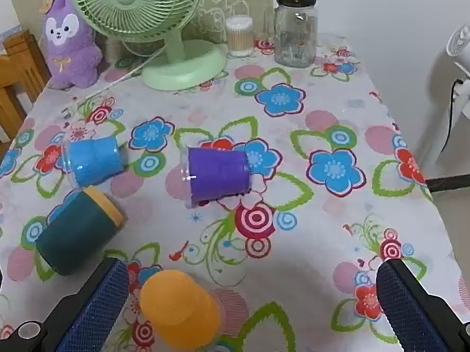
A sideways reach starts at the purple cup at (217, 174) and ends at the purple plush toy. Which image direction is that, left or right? left
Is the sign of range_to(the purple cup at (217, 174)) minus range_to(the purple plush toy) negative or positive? negative
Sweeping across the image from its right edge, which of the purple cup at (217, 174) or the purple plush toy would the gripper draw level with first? the purple cup
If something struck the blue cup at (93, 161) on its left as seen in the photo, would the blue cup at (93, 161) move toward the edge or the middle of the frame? the middle
